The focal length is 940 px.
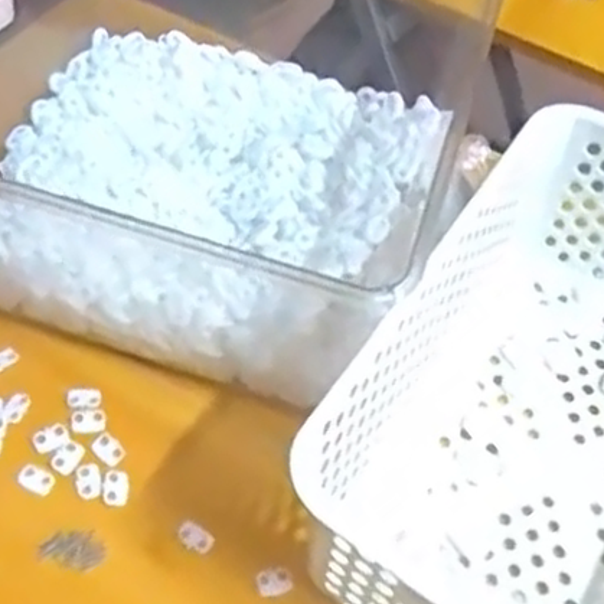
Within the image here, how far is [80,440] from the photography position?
509 millimetres

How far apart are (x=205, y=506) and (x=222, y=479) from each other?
0.060 feet

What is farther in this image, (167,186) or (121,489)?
(167,186)

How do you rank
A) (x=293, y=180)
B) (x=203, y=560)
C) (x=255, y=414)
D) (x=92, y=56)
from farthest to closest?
(x=92, y=56), (x=293, y=180), (x=255, y=414), (x=203, y=560)

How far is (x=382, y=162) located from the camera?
617 mm

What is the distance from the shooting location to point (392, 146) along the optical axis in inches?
24.73

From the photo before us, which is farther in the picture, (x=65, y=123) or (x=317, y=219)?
(x=65, y=123)

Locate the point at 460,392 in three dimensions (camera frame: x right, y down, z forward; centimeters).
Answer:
(9.1, 5.2, 55.3)

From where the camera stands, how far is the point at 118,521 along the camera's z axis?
19.08 inches

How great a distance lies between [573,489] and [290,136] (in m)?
0.281

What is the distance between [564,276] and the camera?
0.614m

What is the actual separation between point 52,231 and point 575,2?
0.539 metres

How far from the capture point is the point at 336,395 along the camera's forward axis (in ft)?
1.376

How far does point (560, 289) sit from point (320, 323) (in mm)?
178

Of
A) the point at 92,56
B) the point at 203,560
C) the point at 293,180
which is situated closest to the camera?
the point at 203,560

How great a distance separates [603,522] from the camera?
0.513 m

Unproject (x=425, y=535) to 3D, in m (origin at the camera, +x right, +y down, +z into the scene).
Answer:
(0.062, 0.118, 0.494)

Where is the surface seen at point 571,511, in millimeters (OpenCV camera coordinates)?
(141, 109, 514)

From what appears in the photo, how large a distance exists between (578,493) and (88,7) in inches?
19.91

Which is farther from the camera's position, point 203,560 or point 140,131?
point 140,131

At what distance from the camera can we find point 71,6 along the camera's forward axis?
73.4cm

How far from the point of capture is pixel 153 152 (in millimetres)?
630

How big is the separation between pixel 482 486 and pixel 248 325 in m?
0.151
